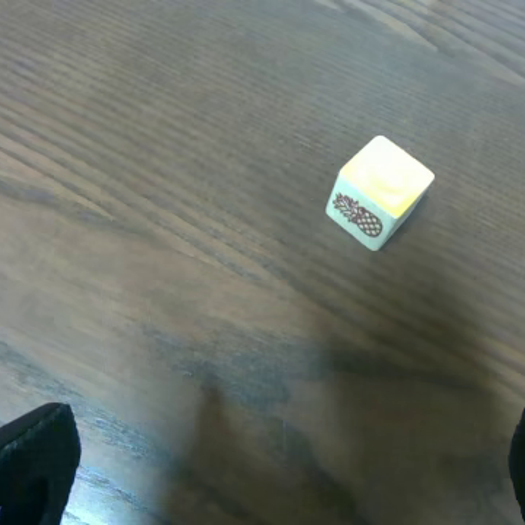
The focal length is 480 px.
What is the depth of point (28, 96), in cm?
21.6
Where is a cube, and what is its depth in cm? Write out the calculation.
Position in the image: (382, 183)
Endpoints: (346, 229), (406, 152)
Apparent size = √((406 − 346)² + (229 − 152)²) = 98 px
Physical size ≈ 4.0 cm
Depth = focal length × physical size ÷ apparent size = 480 × 4.0 ÷ 98 = 19.6 cm
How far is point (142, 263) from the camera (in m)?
0.189
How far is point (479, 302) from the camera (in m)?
0.202
